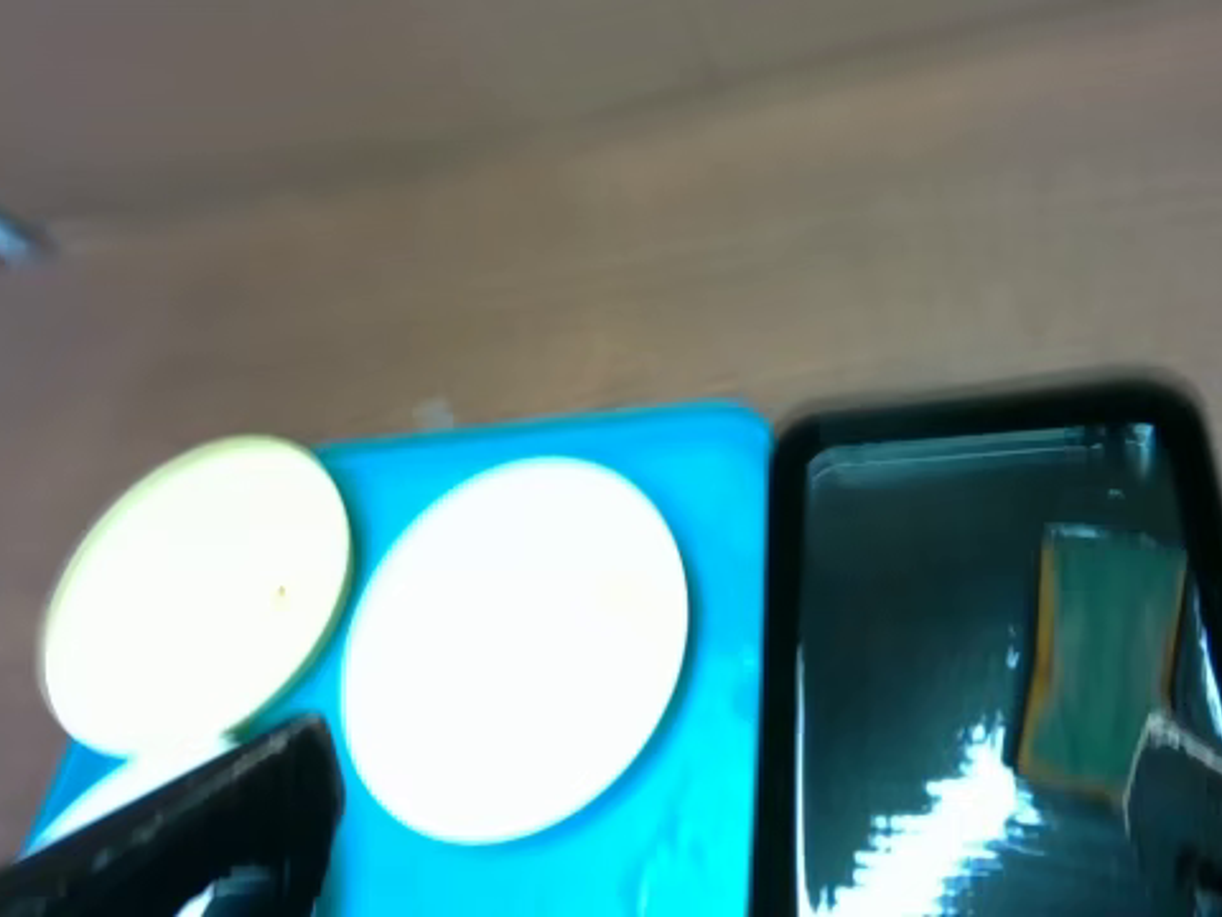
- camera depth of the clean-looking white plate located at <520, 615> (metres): 0.418
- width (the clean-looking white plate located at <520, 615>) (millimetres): 186
